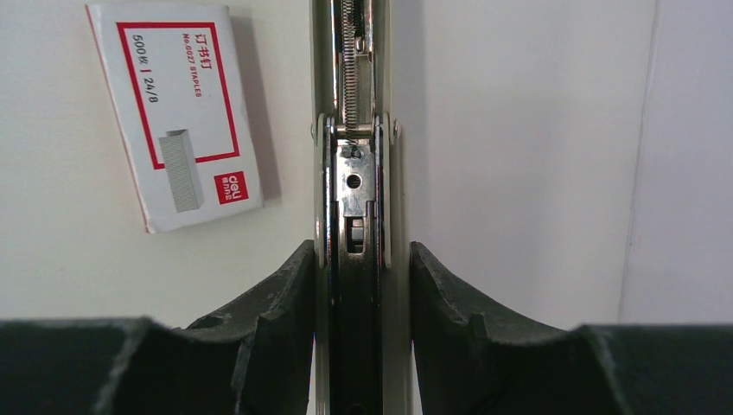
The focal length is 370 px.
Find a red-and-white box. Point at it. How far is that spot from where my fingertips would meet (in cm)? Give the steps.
Where the fingertips would meet: pixel (365, 250), depth ~ 14.9 cm
Red-and-white box: pixel (163, 42), depth ~ 11.3 cm
Ahead = object depth - fingertip depth = 11.3 - 14.9 = -3.6 cm
Right of the fingertips ~ -6.1 cm
Down from the fingertips ~ -6.8 cm
Distance = sqrt(ahead**2 + right**2 + down**2) = sqrt((-3.6)**2 + (-6.1)**2 + (-6.8)**2) = 9.8 cm
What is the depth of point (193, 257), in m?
0.14
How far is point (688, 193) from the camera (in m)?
0.24
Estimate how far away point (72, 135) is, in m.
0.12
